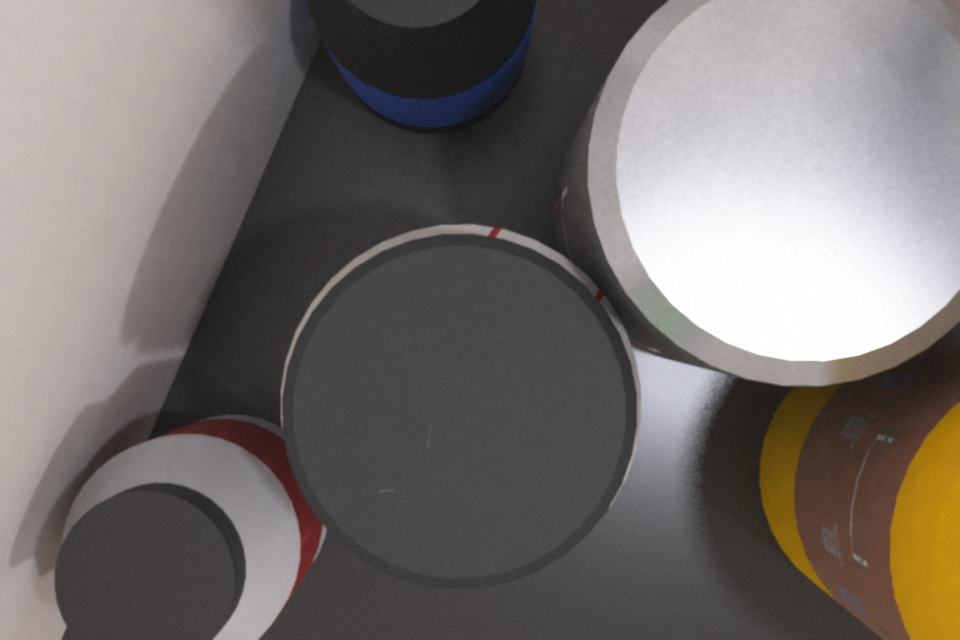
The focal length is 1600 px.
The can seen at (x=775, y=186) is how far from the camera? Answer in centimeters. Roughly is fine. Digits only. 24
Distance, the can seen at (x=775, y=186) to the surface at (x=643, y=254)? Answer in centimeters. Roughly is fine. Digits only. 2
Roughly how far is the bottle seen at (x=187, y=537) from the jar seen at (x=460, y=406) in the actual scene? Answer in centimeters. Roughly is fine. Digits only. 5
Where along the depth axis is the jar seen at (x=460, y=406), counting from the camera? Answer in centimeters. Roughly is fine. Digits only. 25
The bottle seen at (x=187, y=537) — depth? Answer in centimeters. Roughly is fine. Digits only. 27
